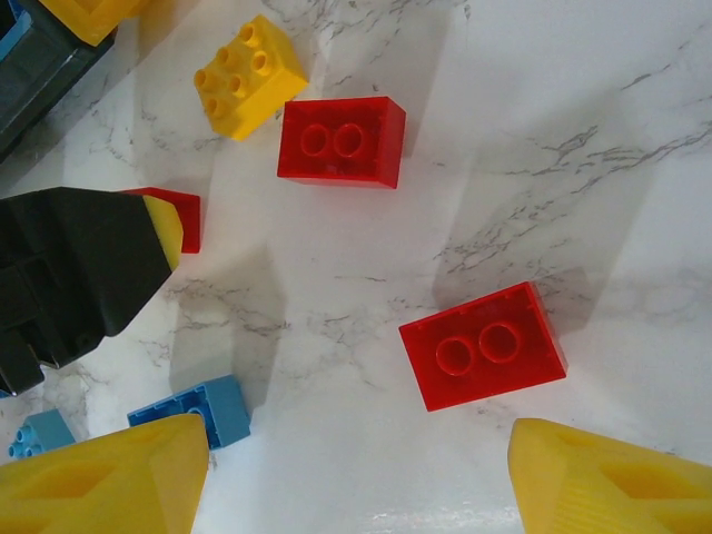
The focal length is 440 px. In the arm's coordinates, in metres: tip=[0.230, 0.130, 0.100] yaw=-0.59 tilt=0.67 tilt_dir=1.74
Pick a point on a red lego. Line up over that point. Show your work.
Red lego: at (484, 345)
Where the gripper would land: (451, 381)
Error right in the picture ~ 0.011 m
Error up in the picture ~ 0.012 m
Picture right, in the arm's axes = (cos(yaw), sin(yaw)) = (cos(-0.59), sin(-0.59)) = (0.831, -0.556)
Picture up, in the arm's axes = (-sin(yaw), cos(yaw)) = (0.556, 0.831)
Move = error right * picture right + error up * picture up = 0.011 * (0.831, -0.556) + 0.012 * (0.556, 0.831) = (0.016, 0.004) m
New position = tip + move = (0.230, 0.130) + (0.016, 0.004) = (0.246, 0.134) m
Distance to move = sqrt(0.016**2 + 0.004**2) = 0.016 m
Lined up before the move (within 0.02 m)? 0.016 < 0.02, so yes
